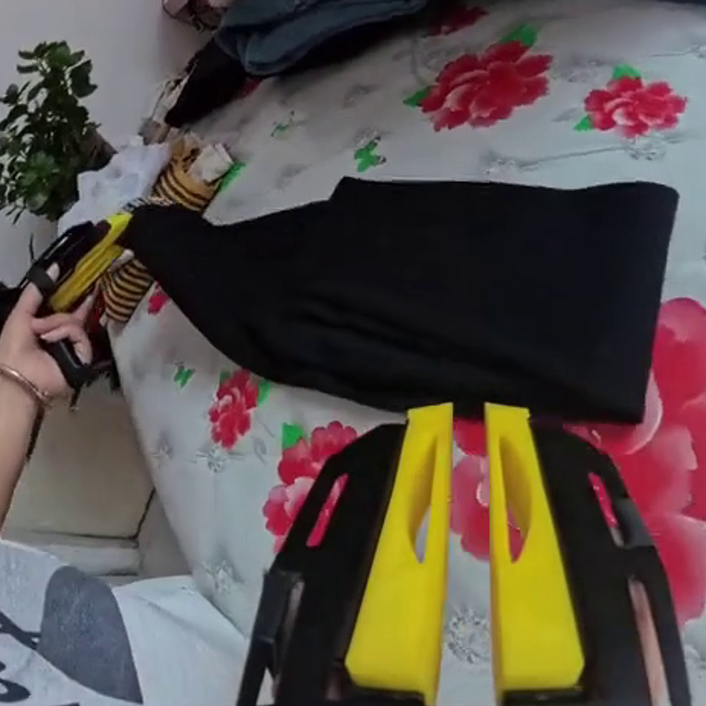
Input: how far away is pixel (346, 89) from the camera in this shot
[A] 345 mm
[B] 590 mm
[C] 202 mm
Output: B
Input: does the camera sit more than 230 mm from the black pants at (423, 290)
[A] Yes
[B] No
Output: A
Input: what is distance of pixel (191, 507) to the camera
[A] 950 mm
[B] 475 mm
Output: B
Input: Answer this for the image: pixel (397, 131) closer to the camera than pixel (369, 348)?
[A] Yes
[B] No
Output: B
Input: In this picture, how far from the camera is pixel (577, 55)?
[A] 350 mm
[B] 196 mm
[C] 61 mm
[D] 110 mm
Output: A
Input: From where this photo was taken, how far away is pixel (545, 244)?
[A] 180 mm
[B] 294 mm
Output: B
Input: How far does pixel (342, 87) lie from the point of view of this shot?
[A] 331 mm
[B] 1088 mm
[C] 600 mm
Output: C
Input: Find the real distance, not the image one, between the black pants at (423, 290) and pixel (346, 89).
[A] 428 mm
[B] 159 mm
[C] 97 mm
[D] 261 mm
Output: A
